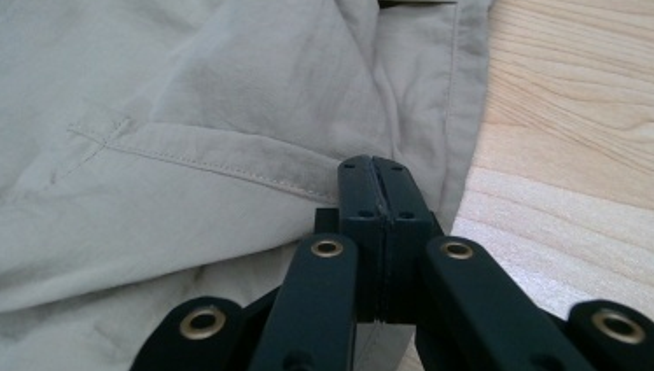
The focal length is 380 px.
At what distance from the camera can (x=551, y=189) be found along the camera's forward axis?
0.13 m

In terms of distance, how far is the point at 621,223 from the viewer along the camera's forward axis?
0.12m

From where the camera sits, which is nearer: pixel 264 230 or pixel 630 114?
pixel 264 230

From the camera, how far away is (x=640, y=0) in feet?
0.56

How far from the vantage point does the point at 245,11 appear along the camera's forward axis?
0.14 metres

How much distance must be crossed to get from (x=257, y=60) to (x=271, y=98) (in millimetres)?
16

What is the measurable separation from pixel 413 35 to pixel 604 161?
3.53 inches

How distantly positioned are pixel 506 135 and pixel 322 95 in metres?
0.07

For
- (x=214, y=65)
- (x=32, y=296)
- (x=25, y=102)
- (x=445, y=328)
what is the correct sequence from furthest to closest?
(x=25, y=102) → (x=214, y=65) → (x=32, y=296) → (x=445, y=328)

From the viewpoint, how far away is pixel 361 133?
0.424 ft

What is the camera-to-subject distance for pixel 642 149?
0.13 m

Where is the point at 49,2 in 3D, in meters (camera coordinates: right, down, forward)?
(-0.140, -0.092, 0.192)

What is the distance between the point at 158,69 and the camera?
16.7 cm

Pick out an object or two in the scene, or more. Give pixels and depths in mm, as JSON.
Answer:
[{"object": "fabric", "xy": [187, 79], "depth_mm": 136}]

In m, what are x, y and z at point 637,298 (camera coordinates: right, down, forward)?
(0.093, 0.034, 0.111)

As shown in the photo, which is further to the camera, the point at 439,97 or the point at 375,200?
the point at 439,97

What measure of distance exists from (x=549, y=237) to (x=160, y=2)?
0.647 ft

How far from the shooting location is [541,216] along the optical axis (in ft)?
0.41
